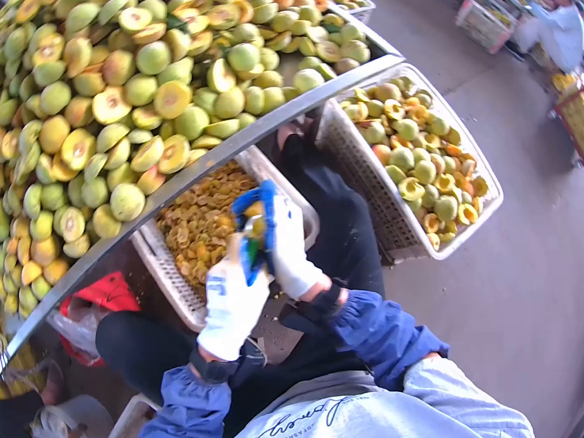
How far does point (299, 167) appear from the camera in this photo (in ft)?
2.104

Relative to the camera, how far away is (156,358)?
1.364 feet

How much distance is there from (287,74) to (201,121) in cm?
25.5

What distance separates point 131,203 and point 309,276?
0.275 meters

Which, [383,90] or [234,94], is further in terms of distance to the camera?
[383,90]

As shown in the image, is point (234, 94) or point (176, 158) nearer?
point (176, 158)

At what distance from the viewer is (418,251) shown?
621mm

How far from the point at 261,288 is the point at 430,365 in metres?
0.241

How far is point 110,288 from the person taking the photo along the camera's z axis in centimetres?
61.3

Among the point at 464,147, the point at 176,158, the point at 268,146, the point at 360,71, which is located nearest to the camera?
the point at 176,158

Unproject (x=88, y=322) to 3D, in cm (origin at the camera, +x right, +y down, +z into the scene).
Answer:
(-53.4, 26.9, 48.5)

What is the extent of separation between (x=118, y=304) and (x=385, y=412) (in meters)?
0.655

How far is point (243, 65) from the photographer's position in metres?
0.394

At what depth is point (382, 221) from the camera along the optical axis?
71.6 cm

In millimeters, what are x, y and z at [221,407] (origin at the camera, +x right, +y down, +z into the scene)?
(-93, 250, 270)

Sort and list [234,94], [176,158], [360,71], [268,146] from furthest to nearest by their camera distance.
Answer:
1. [268,146]
2. [360,71]
3. [234,94]
4. [176,158]

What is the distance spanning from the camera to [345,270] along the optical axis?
45.9 cm

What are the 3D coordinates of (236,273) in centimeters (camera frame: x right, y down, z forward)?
(-6.5, 6.4, 29.8)

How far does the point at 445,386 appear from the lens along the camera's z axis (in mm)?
209

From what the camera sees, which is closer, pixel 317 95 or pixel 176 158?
pixel 176 158

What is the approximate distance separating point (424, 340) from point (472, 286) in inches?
23.84

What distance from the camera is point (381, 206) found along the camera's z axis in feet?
2.220

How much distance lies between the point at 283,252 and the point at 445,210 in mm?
466
